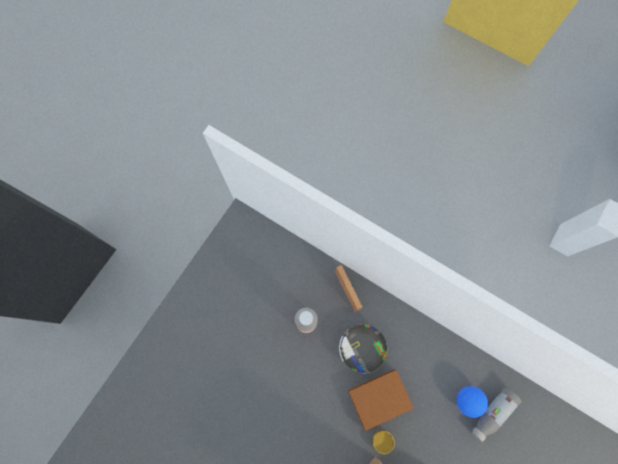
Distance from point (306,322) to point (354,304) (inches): 5.3 inches
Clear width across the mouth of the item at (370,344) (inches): 4.4 inches
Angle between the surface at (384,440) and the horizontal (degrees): 0 deg
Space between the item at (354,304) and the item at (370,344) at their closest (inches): 1.3 inches
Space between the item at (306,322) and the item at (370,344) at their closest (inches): 2.6 inches
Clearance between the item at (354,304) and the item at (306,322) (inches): 3.6 inches
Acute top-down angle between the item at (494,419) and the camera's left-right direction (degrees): 44 deg
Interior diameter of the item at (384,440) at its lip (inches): 1.8 inches
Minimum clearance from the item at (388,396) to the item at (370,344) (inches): 0.7 inches
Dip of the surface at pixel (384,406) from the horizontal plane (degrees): 0 deg
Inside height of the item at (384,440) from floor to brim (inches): 0.6 inches
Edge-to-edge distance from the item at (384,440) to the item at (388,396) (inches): 0.6 inches
